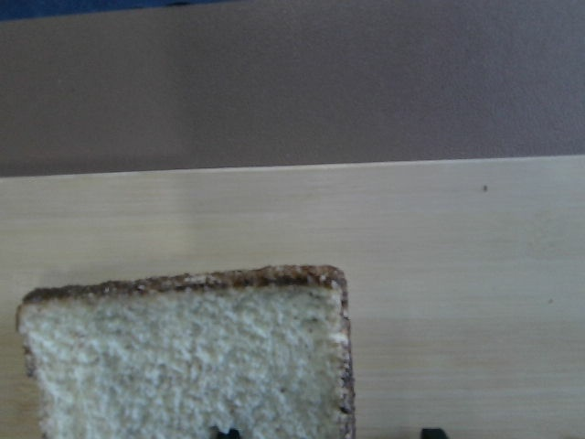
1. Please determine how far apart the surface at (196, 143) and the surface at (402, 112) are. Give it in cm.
A straight line from the surface at (196, 143) to the surface at (402, 112) would be 8.0 cm long.
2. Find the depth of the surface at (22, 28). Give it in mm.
The surface at (22, 28) appears at a camera distance of 168 mm.
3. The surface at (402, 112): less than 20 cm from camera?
Yep.
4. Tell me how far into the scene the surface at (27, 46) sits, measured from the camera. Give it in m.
The depth of the surface at (27, 46) is 0.168 m.
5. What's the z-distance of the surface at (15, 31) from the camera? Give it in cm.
The surface at (15, 31) has a depth from the camera of 16.9 cm.
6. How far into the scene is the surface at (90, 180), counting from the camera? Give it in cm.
From the viewpoint of this photo, the surface at (90, 180) is 15.6 cm away.
